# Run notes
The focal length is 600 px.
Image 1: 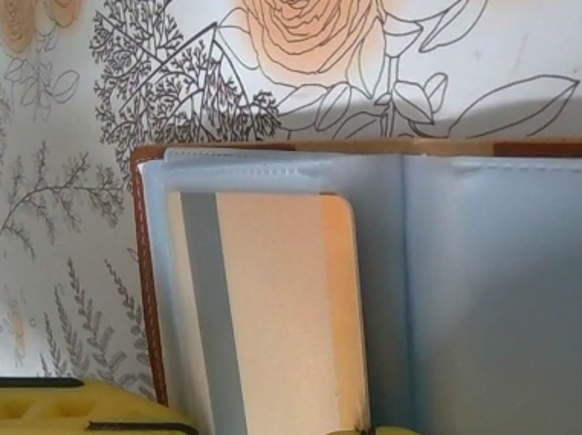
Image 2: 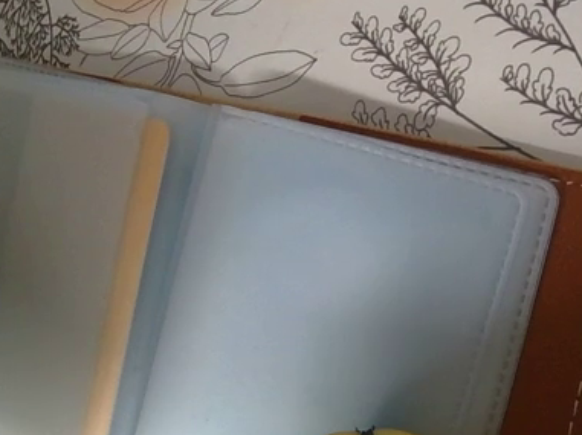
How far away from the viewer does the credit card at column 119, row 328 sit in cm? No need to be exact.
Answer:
Looks like 11 cm.
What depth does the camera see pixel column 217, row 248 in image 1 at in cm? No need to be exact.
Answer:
Roughly 12 cm from the viewpoint.
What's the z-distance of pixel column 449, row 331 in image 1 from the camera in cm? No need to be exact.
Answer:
It's about 8 cm away.
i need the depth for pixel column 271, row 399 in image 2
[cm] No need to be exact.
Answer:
It's about 10 cm away.
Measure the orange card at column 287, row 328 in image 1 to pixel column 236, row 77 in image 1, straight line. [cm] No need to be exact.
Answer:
It's about 5 cm.
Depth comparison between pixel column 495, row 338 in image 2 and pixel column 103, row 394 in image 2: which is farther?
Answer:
That would be pixel column 103, row 394 in image 2.
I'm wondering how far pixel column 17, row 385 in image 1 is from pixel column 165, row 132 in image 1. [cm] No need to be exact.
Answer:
About 7 cm.
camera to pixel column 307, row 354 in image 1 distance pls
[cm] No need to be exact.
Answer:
It's 10 cm away.
